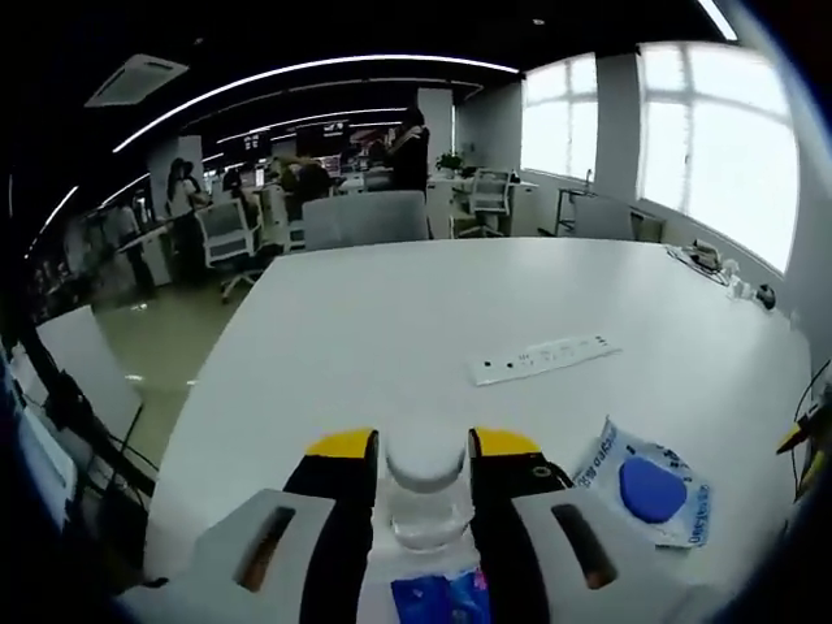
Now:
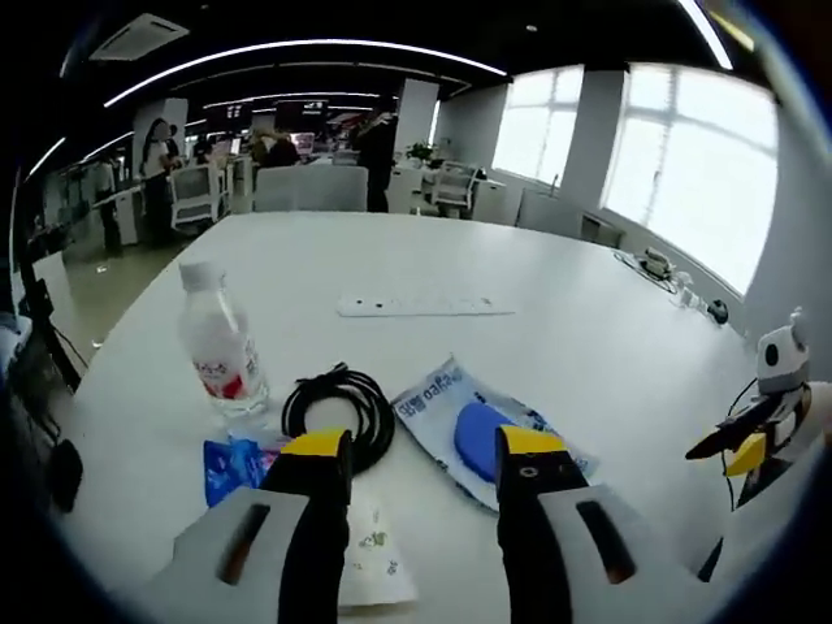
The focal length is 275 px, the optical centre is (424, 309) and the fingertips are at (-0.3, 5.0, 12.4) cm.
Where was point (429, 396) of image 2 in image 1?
[598, 463]
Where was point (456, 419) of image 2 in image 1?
[619, 475]
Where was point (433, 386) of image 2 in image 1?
[600, 453]
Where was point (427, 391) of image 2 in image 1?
[596, 459]
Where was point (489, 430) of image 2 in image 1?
[650, 481]
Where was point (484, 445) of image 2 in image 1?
[648, 495]
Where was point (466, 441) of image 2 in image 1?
[632, 495]
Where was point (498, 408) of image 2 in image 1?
[646, 456]
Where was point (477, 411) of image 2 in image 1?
[635, 465]
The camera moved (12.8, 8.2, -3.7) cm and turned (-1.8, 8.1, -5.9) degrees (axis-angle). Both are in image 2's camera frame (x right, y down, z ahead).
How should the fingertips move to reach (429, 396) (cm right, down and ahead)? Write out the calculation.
In image 1: (598, 463)
Lens distortion: too large to triangulate
Estimated depth ≈ 27.8 cm
Right of the camera ≈ 0.6 cm
Down from the camera ≈ 9.1 cm
From the fingertips = (right, down, depth) - fingertips = (0.6, 9.1, 27.8) - (-0.3, 5.0, 12.4) = (0.9, 4.1, 15.4) cm
Between the fingers? no
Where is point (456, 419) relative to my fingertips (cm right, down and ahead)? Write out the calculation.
In image 1: (619, 475)
Lens distortion: too large to triangulate
Estimated depth ≈ 26.5 cm
Right of the camera ≈ 3.3 cm
Down from the camera ≈ 11.2 cm
From the fingertips = (right, down, depth) - fingertips = (3.3, 11.2, 26.5) - (-0.3, 5.0, 12.4) = (3.6, 6.2, 14.1) cm
Between the fingers? no
